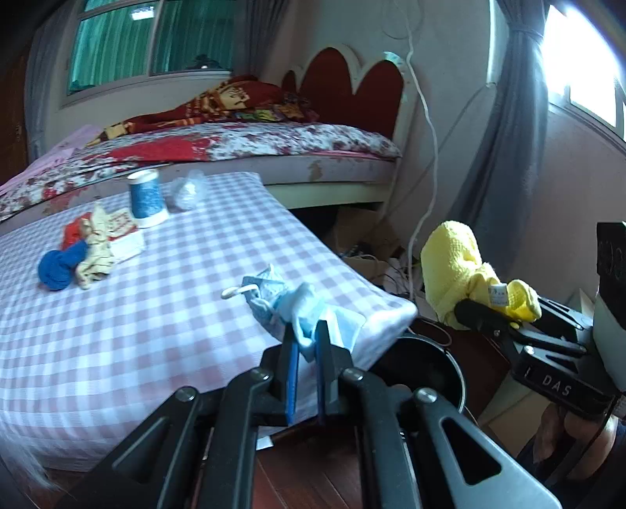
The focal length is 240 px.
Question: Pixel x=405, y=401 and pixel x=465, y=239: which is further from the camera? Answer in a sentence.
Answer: Of pixel x=405, y=401 and pixel x=465, y=239, the one farther from the camera is pixel x=465, y=239.

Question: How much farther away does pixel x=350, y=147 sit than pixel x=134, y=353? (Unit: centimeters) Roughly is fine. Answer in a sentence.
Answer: Relative to pixel x=134, y=353, pixel x=350, y=147 is further back by 66 cm.

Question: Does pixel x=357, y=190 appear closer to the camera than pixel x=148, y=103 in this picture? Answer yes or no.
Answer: Yes

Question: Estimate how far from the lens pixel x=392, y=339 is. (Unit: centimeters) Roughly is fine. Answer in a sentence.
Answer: From where the picture was taken, pixel x=392, y=339 is about 27 cm away.

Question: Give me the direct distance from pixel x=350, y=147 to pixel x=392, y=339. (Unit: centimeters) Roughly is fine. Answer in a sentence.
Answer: The Euclidean distance from pixel x=350, y=147 to pixel x=392, y=339 measures 78 cm.

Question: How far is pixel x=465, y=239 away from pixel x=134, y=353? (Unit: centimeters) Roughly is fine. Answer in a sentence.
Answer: From pixel x=465, y=239 to pixel x=134, y=353 it is 29 cm.

